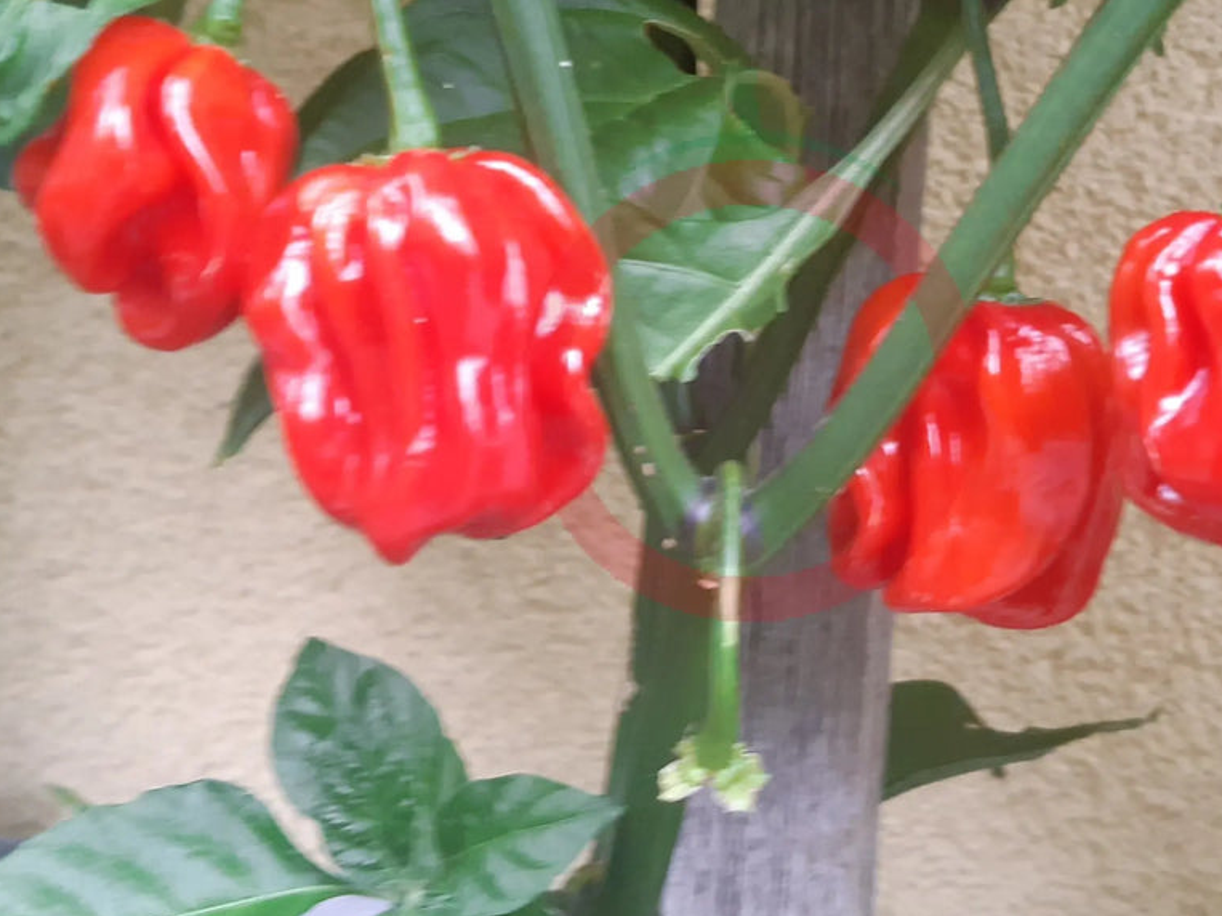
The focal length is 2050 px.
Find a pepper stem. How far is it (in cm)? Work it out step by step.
Location: (723, 721)
Edges: (719, 799), (732, 462)
Size in pixels = √((732 - 719)² + (799 - 462)²) = 337 px
Real size ≈ 4.1 cm
Depth = focal length × real size / size in pixels = 2050 × 4.1 / 337 = 24.9 cm
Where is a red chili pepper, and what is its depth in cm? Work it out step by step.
Location: (434, 341)
Edges: (388, 160), (481, 535)
Size in pixels = √((481 - 388)² + (535 - 160)²) = 386 px
Real size ≈ 4.3 cm
Depth = focal length × real size / size in pixels = 2050 × 4.3 / 386 = 22.8 cm
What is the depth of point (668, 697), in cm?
31.5
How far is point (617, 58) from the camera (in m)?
0.283
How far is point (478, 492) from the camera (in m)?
0.231
